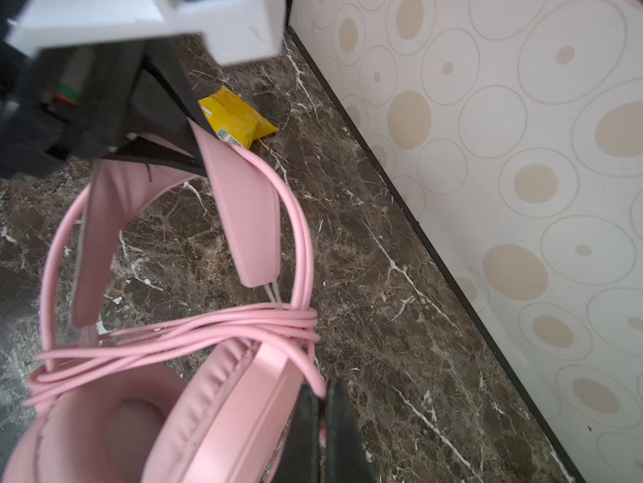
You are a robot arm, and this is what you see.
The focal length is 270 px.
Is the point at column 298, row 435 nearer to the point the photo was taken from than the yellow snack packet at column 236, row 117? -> Yes
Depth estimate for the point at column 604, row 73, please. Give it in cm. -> That's 31.2 cm.
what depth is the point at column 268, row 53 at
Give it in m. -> Roughly 0.102 m from the viewpoint.
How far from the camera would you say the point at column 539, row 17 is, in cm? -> About 33.7 cm.
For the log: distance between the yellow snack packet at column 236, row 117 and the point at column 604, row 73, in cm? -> 49.9 cm
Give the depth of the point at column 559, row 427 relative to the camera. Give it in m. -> About 0.523 m.
